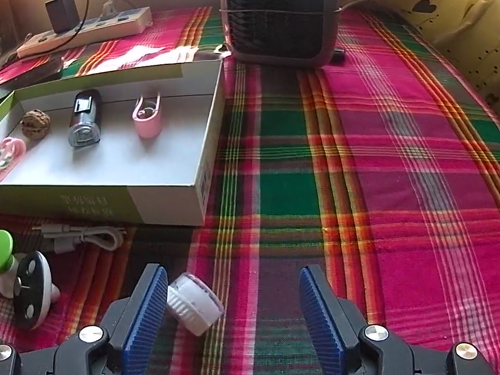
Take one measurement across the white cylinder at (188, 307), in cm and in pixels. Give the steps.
Actual size ≈ 2.0 cm
Endpoints: (176, 319), (209, 287)
Apparent size = √((209 − 176)² + (319 − 287)²) = 46 px
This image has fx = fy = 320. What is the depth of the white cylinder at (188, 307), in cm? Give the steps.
Distance from the camera = focal length × actual size ÷ apparent size = 320 × 2.0 ÷ 46 = 13.9 cm
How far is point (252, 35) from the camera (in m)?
0.288
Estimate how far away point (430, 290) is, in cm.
14.4
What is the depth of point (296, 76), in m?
0.296
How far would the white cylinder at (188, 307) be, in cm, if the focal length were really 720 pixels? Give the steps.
Distance from the camera = focal length × actual size ÷ apparent size = 720 × 2.0 ÷ 46 = 31.3 cm
